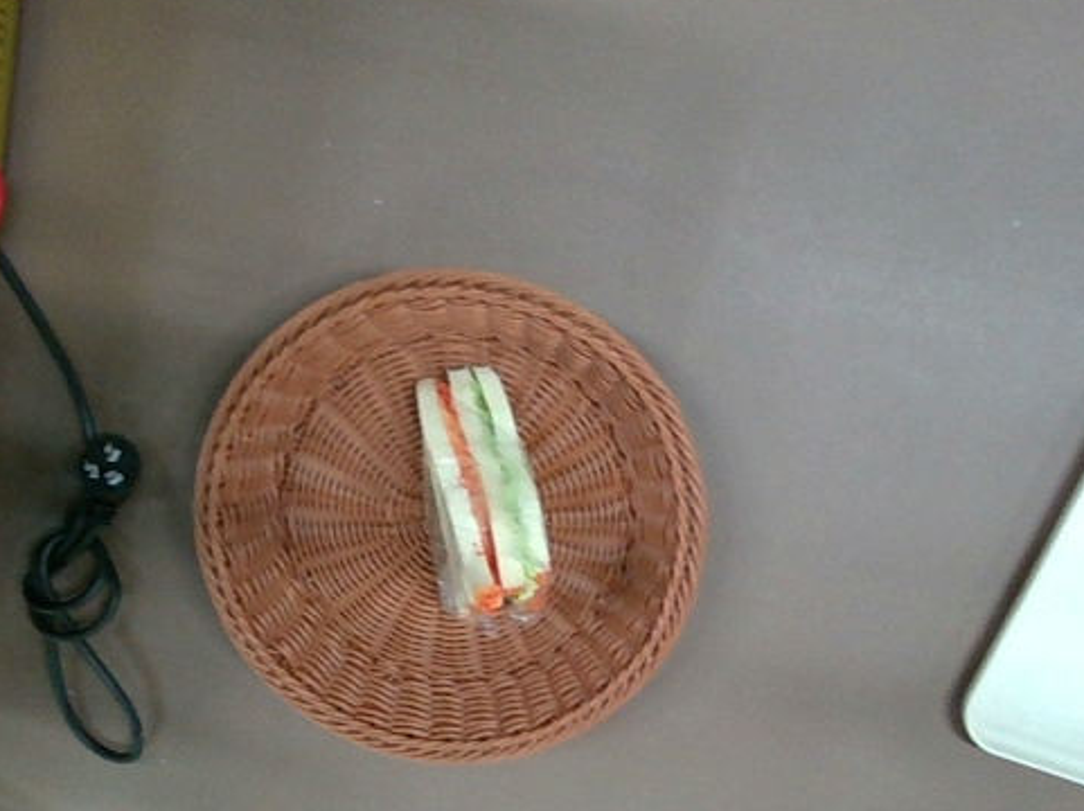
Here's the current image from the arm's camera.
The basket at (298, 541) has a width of 29.5 cm.
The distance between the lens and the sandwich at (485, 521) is 45.5 cm.
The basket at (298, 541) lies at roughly 55.2 cm from the camera.
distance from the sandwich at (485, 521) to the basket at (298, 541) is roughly 15.5 cm
